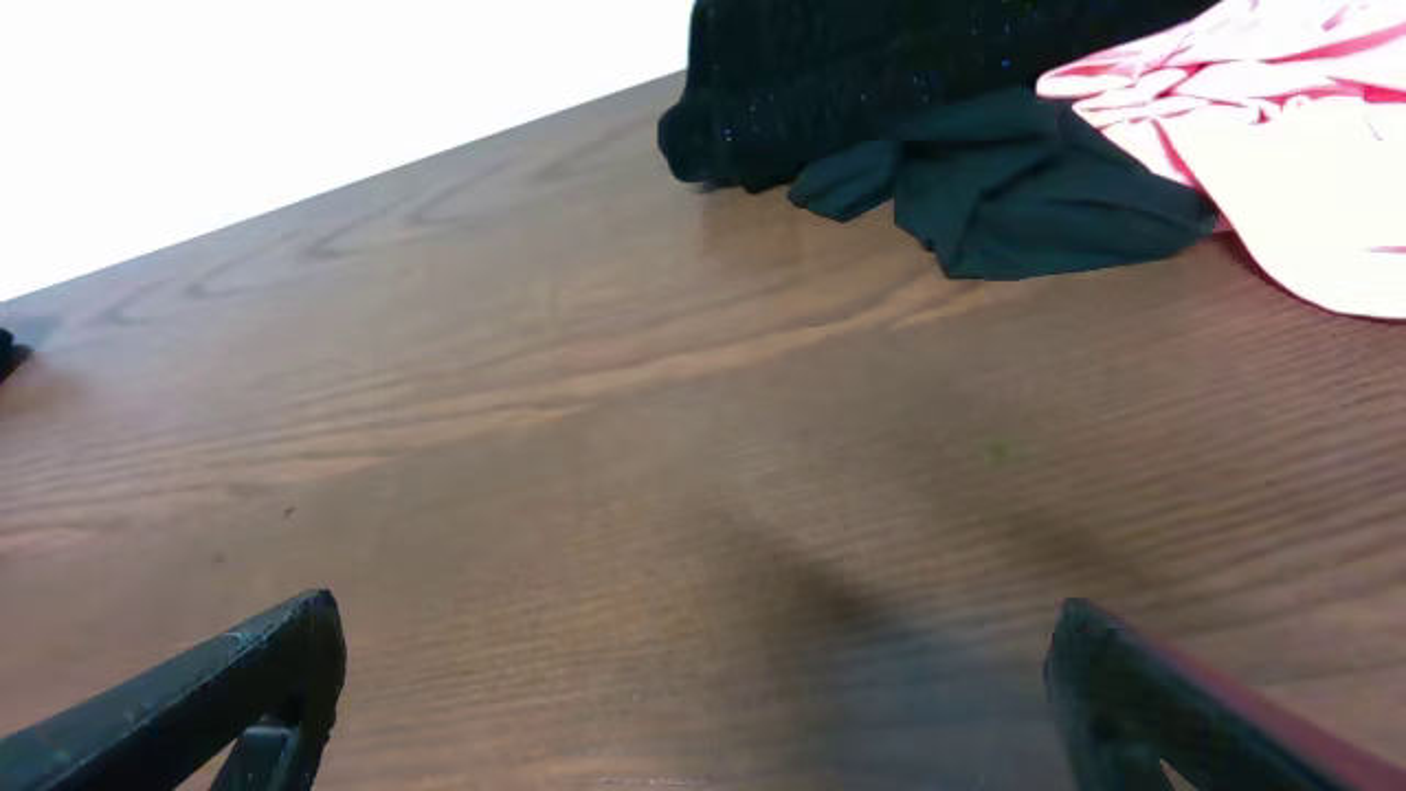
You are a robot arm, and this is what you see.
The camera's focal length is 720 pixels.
<question>Please estimate the real-world length of the black fabric garment @ (1022, 196), taking its longest visible dimension. Use mm.</question>
<answer>155</answer>
